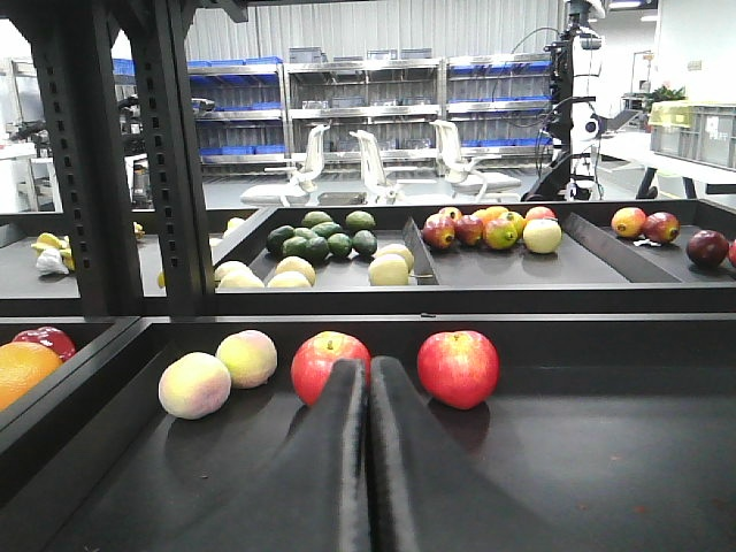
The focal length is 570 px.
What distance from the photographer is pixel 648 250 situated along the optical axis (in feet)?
4.286

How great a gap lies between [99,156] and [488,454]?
0.655 metres

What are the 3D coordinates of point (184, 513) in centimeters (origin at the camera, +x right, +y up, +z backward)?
(-16.6, -23.6, -53.5)

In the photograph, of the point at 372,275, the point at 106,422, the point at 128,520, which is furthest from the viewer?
the point at 372,275

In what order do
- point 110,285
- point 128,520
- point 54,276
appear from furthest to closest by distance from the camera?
1. point 54,276
2. point 110,285
3. point 128,520

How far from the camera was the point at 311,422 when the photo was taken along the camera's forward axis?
90mm

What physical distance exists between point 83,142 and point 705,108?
7.151 feet

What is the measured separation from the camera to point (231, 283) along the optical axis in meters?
0.964

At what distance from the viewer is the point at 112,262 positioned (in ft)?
2.805

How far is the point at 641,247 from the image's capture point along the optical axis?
1332mm

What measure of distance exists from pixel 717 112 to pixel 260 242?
174.8cm

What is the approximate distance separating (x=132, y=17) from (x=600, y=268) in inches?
38.55

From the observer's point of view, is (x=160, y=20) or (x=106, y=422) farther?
(x=160, y=20)

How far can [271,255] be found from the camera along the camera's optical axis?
1.380 metres

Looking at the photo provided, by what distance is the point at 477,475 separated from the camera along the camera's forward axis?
0.246 feet

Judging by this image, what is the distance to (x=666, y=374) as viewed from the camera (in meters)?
0.750

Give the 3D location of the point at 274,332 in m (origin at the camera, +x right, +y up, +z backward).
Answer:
(-0.125, -0.103, -0.798)

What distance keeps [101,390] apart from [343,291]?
0.368 meters

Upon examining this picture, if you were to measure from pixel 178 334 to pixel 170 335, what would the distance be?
0.012 meters

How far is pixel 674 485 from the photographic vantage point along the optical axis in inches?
21.29

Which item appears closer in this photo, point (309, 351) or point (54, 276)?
point (309, 351)

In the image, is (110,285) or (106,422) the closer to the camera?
(106,422)

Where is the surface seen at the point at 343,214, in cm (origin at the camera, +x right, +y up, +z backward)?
(-5.6, 12.6, -157.2)
